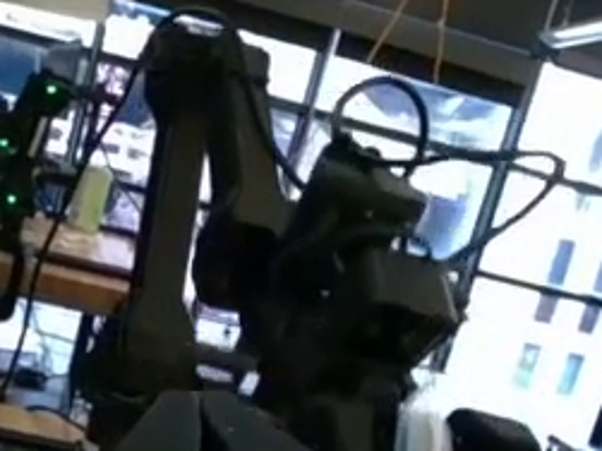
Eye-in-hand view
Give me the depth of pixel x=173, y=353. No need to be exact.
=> 63 centimeters
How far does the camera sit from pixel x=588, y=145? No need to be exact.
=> 513 centimeters
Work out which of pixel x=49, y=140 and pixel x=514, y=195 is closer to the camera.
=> pixel x=49, y=140
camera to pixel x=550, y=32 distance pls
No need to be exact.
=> 491 centimeters
